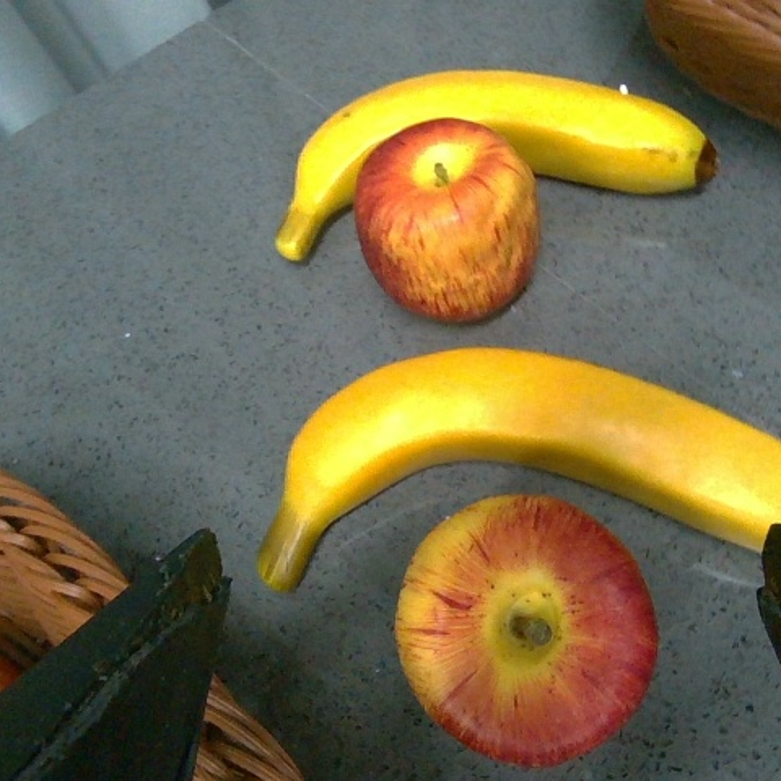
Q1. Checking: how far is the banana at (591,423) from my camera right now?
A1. Its depth is about 20.5 cm.

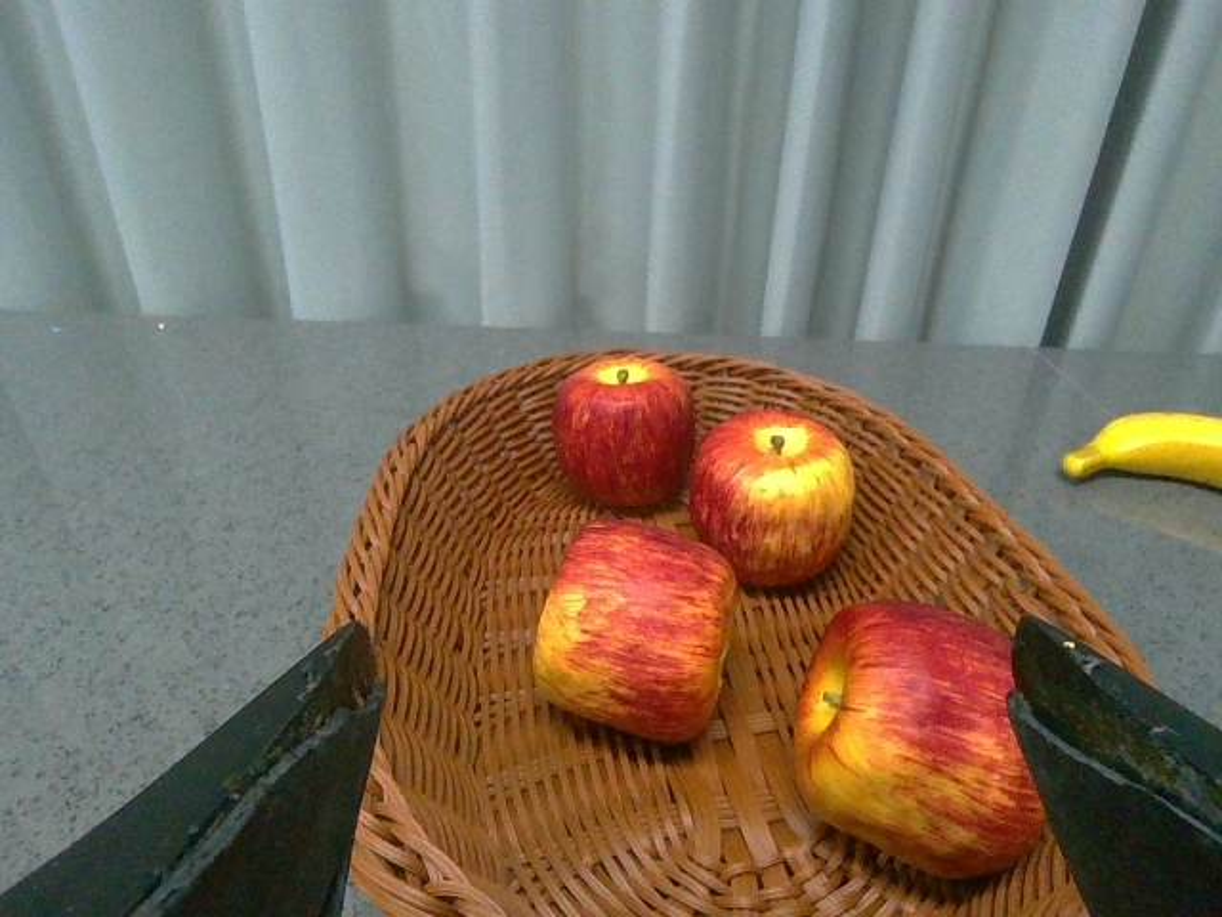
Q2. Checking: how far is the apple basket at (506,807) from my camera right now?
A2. Its depth is about 23.5 cm.

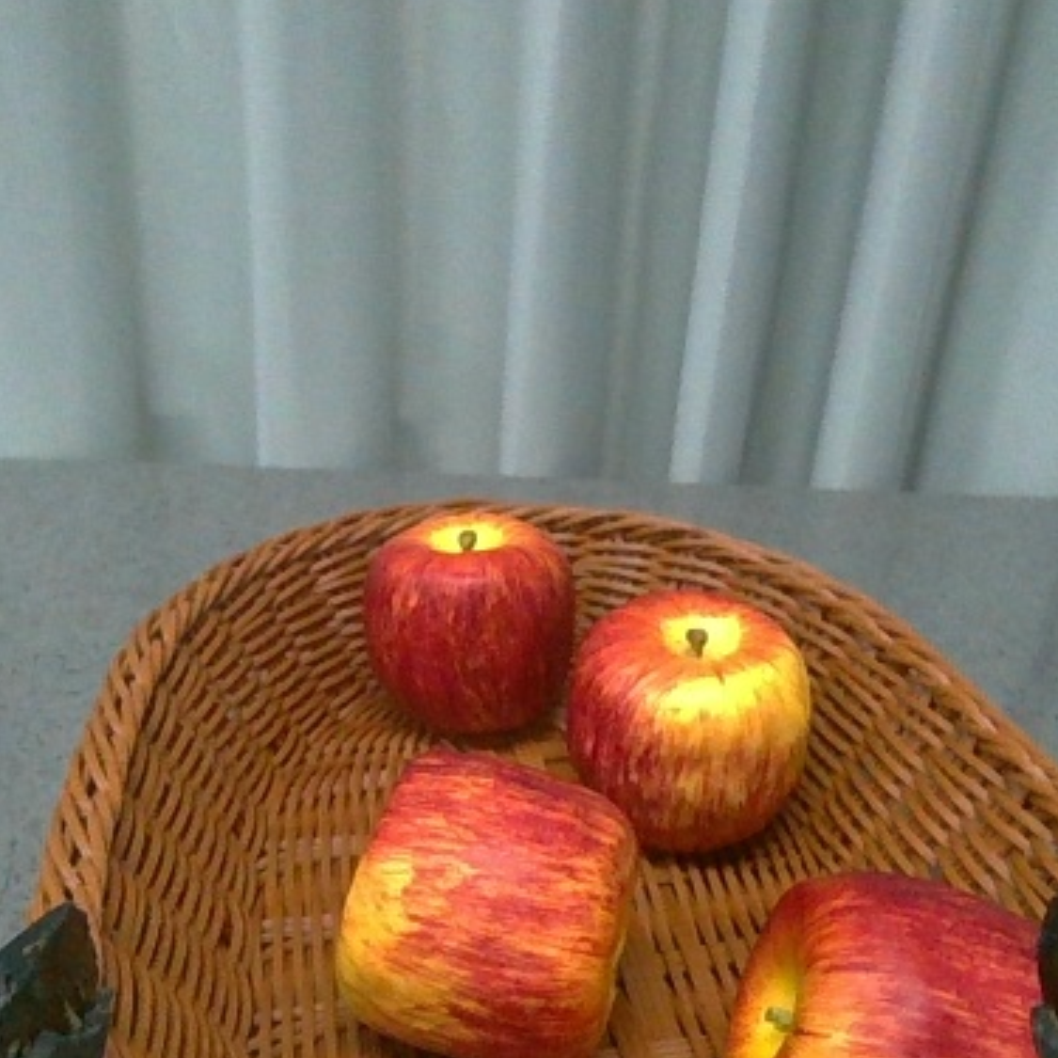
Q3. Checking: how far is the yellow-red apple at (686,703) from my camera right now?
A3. Its depth is about 29.8 cm.

